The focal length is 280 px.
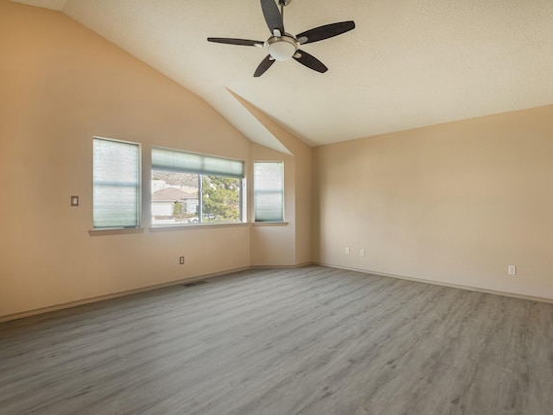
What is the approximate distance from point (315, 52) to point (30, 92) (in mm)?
3392

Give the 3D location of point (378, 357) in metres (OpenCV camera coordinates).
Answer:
(0.86, 1.26, 2.33)

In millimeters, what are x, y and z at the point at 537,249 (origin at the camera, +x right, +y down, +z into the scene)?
(3517, 562, 3726)

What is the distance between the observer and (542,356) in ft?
7.67

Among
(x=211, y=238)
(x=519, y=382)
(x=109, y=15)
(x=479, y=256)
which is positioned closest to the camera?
(x=519, y=382)

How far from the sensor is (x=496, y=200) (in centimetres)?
402

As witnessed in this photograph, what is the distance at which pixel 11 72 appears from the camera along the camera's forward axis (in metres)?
3.14

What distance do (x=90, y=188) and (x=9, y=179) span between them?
2.56ft

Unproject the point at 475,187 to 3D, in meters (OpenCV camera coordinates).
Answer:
(3.01, -0.31, 4.19)

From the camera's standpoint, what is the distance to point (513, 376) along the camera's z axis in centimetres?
206

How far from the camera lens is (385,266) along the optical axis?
5099mm

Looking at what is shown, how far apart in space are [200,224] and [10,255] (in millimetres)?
2442

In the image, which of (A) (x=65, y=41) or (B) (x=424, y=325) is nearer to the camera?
(B) (x=424, y=325)

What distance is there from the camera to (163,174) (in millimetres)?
4518

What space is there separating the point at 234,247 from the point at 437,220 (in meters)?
3.61

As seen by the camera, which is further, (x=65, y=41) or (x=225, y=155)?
(x=225, y=155)

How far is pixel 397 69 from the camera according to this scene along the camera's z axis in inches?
135

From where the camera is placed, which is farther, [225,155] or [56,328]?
[225,155]

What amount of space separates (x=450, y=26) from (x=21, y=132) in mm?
4750

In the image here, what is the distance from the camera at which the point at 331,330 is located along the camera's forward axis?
283 cm

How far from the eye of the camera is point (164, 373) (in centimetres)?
210

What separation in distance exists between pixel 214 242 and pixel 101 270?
1819 millimetres

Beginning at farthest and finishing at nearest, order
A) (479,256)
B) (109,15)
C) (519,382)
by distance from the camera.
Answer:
(479,256)
(109,15)
(519,382)
